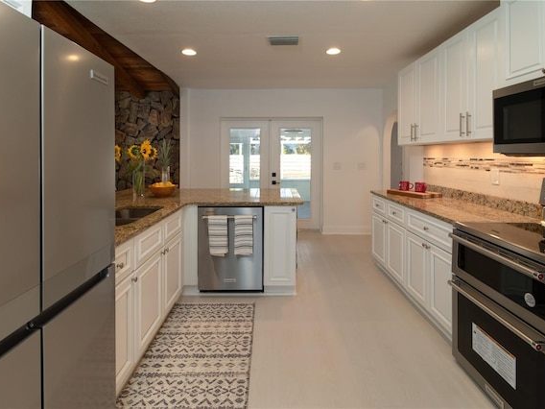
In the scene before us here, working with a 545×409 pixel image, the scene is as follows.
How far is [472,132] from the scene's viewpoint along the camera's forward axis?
281 cm

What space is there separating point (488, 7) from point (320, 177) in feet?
13.5

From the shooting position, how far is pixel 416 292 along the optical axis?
308cm

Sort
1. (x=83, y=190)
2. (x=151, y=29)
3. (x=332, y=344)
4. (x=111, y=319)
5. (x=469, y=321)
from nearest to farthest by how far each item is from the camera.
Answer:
(x=83, y=190) → (x=111, y=319) → (x=469, y=321) → (x=332, y=344) → (x=151, y=29)

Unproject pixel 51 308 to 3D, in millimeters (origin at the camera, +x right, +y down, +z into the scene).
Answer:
(-646, 304, 1183)

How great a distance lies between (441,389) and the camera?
2.08 m

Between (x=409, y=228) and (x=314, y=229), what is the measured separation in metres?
3.73

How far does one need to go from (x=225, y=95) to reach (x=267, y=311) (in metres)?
4.33

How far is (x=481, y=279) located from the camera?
2007 millimetres

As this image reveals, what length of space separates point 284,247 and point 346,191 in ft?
11.1

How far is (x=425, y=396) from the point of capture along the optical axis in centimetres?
202

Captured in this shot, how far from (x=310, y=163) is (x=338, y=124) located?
0.81 metres

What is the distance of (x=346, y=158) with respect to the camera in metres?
6.67

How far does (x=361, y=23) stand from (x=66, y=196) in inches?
116

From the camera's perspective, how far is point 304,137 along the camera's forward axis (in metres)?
6.84

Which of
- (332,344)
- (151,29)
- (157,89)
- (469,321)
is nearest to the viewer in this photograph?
(469,321)

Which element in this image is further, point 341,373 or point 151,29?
point 151,29

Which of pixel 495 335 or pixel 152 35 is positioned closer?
pixel 495 335

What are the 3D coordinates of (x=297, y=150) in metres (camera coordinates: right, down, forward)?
(0.44, -0.94, 6.88)

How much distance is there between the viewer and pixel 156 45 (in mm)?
4032

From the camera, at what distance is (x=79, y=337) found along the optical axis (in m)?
1.32

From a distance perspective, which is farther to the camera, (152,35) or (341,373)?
(152,35)

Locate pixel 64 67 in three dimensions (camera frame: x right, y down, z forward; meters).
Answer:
(-0.61, -0.40, 1.18)
